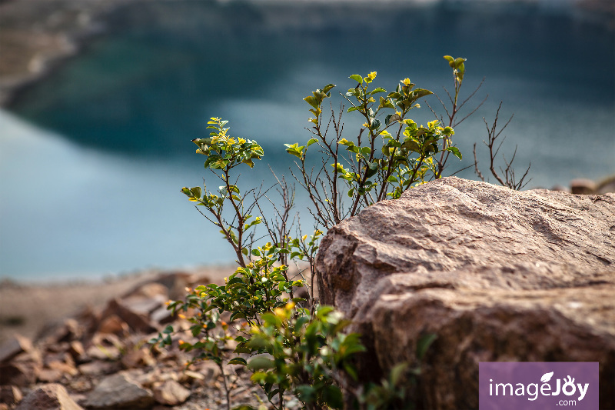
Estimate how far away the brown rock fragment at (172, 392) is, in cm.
273.8
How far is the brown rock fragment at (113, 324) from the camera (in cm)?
398.6
